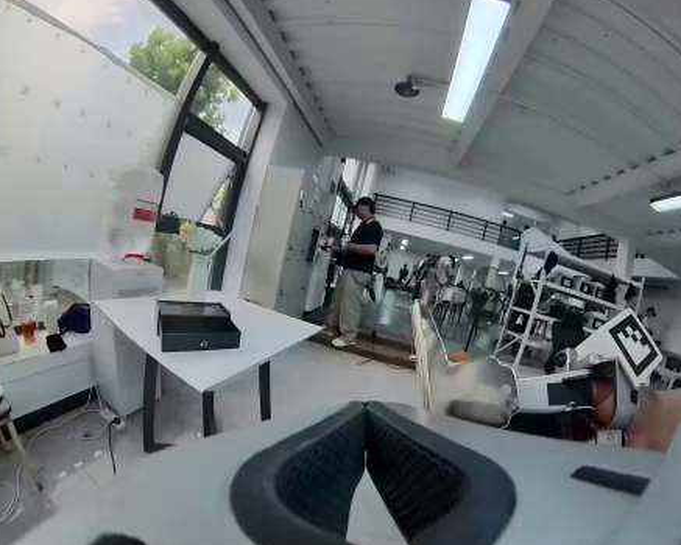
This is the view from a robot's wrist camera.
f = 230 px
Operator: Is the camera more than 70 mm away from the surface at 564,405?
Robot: Yes
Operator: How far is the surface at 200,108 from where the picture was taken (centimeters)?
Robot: About 171.5 cm
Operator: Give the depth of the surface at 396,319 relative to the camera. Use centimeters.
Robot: About 395.0 cm
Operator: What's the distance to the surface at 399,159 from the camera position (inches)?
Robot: About 128.1 in
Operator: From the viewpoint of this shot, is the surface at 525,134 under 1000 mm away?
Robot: No
